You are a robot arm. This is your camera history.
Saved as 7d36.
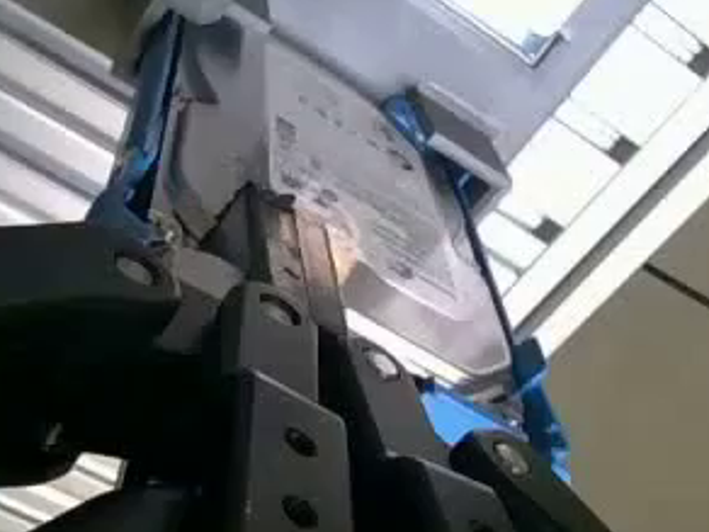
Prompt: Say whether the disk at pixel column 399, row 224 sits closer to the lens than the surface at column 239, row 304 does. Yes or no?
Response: no

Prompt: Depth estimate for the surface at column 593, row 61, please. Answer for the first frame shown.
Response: 33.2 centimetres

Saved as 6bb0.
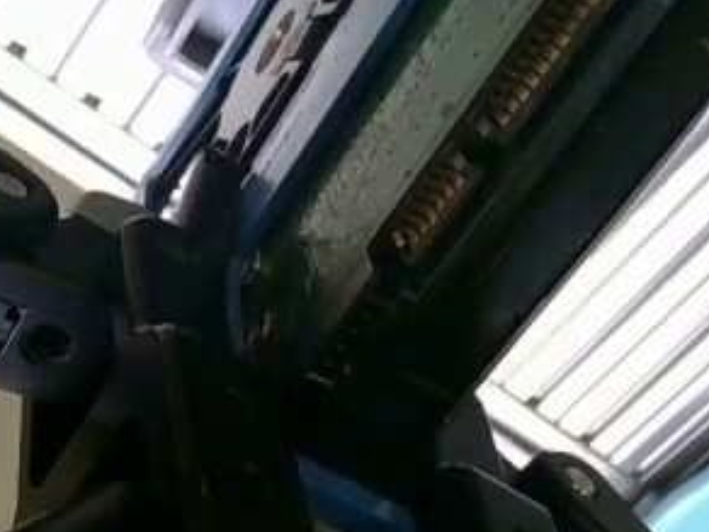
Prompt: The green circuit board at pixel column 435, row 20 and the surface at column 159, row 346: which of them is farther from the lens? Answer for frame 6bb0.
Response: the green circuit board at pixel column 435, row 20

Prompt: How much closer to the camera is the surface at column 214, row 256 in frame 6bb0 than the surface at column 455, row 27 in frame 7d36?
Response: 17.5 centimetres

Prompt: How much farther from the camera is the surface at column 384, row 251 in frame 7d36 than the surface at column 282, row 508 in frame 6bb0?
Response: 14.7 centimetres

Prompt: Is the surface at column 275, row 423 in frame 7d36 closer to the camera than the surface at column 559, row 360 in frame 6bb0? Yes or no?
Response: yes

